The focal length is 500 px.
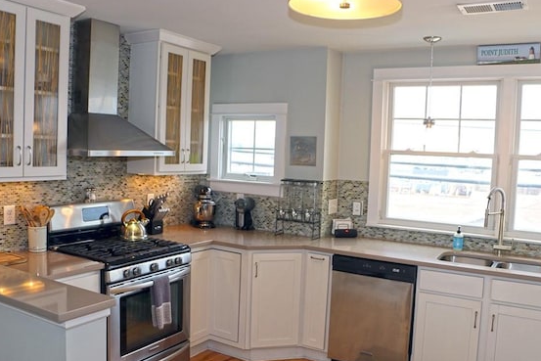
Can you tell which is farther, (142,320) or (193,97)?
(193,97)

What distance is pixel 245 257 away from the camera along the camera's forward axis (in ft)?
12.4

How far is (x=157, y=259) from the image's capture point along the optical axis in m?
3.35

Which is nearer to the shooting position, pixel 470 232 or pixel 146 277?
pixel 146 277

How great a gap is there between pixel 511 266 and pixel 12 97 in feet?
11.6

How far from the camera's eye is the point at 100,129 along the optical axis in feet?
11.1

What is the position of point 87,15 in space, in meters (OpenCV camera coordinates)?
(-1.22, -1.11, 3.36)

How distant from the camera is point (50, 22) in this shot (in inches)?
122

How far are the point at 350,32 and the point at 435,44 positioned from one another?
76cm

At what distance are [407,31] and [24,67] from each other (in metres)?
2.48

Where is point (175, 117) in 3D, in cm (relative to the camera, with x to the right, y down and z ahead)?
(-76, -50, 403)

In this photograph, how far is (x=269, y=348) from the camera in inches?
153

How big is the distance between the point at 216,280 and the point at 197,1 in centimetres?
208

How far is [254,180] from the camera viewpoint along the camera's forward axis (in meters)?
4.59

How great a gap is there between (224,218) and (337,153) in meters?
1.21

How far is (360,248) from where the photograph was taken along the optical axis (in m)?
3.77

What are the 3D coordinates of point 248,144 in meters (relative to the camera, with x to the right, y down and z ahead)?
(-0.20, -0.34, 4.65)

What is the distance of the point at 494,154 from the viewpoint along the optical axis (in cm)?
385

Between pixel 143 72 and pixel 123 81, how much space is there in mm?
181

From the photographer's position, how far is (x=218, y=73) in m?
4.69

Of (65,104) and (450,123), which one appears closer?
(65,104)
